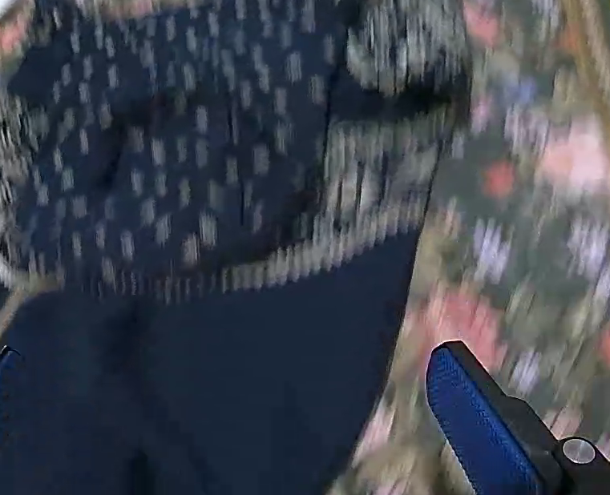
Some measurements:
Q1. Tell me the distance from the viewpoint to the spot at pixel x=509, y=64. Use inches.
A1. Its depth is about 13.4 inches.

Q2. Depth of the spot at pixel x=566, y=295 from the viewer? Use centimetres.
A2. 24.2 centimetres.

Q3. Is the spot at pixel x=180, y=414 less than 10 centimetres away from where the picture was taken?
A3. no

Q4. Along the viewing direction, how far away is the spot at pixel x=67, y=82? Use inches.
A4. 15.5 inches.

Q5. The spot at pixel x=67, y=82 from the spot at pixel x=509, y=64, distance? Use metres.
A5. It comes to 0.382 metres.

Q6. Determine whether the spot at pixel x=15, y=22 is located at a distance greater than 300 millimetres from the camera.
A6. yes

